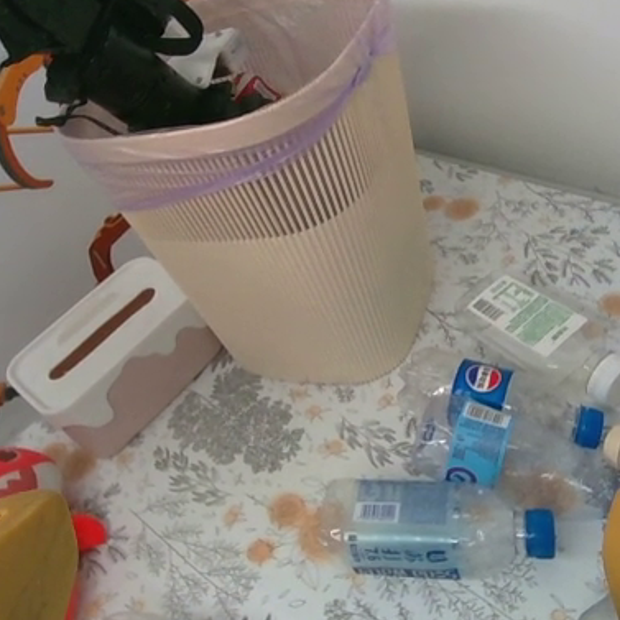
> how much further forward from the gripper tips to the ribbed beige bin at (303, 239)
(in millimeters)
381 millimeters.
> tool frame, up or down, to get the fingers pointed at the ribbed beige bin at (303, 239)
Down.
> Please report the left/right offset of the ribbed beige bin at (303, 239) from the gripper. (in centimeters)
2.5 centimeters to the left.
